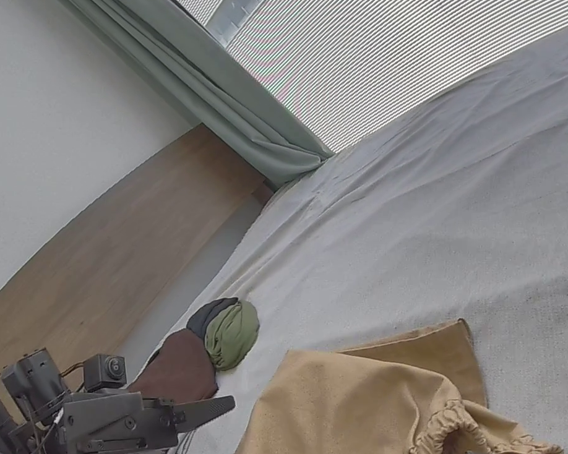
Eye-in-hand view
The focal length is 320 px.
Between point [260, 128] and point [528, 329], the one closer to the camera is point [528, 329].
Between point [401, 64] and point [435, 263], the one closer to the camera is point [435, 263].
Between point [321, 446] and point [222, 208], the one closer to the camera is point [321, 446].
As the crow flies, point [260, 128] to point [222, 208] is 0.361 meters.
